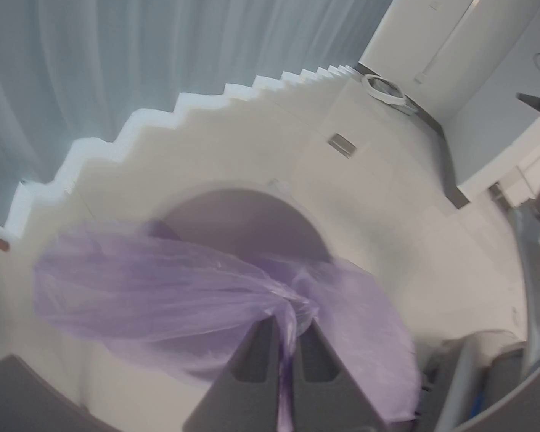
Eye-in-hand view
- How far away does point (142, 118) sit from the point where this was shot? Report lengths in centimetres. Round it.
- 57 centimetres.
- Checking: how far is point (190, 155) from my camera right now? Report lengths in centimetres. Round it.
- 55 centimetres.
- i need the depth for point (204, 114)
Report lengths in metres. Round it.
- 0.66 metres.
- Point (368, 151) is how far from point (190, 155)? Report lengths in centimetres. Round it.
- 76 centimetres.
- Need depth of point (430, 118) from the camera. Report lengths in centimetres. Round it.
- 141 centimetres.
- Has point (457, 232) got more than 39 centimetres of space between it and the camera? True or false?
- True.
